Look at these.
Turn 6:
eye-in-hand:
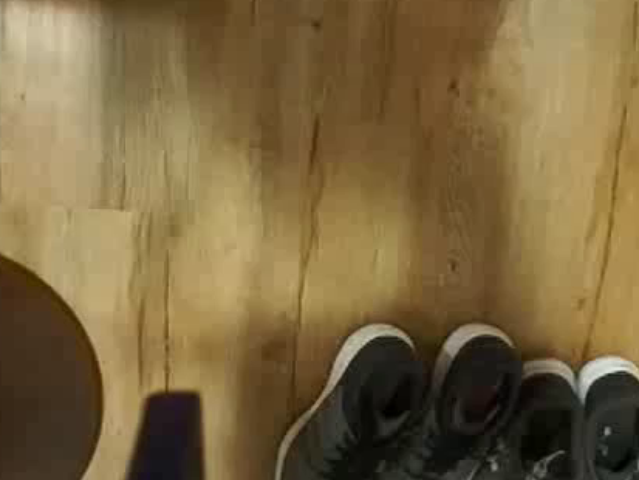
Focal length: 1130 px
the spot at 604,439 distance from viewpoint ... 1.39 metres.
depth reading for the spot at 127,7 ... 1.30 metres.
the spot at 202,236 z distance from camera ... 1.36 metres.
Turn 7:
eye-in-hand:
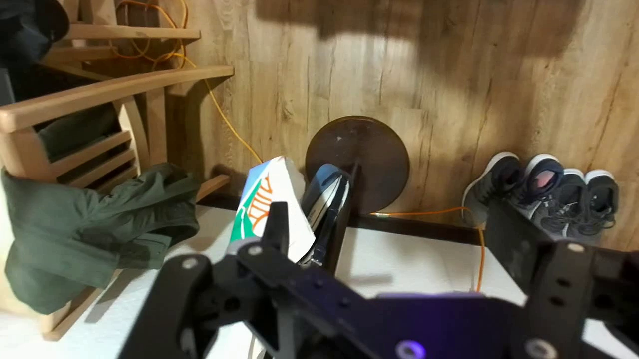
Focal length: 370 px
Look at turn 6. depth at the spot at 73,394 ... 1.35 metres.
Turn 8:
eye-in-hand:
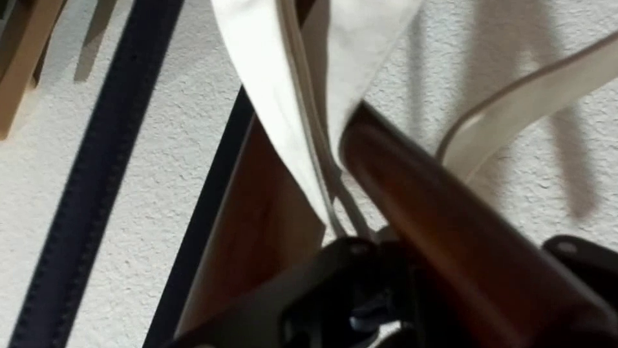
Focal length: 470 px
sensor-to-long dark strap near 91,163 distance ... 0.18 metres.
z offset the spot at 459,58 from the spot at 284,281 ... 0.31 metres.
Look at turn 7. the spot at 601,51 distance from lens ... 1.15 metres.
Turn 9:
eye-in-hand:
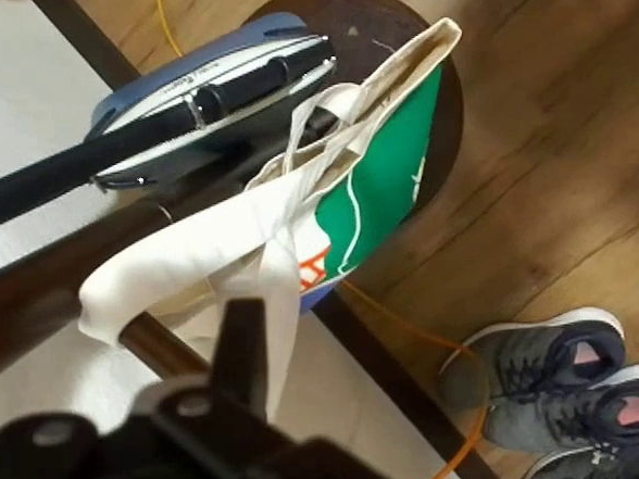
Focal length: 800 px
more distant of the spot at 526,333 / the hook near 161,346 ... The spot at 526,333.
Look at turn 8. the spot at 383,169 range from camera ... 0.12 metres.
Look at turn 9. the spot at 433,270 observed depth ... 1.32 metres.
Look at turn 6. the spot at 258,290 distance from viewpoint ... 1.39 metres.
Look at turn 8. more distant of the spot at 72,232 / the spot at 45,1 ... The spot at 45,1.
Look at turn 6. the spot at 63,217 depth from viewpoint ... 1.33 metres.
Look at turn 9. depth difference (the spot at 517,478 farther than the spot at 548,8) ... 0.18 metres.
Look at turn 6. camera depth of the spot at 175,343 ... 1.38 metres.
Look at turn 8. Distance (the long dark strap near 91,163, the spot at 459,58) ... 0.33 metres.
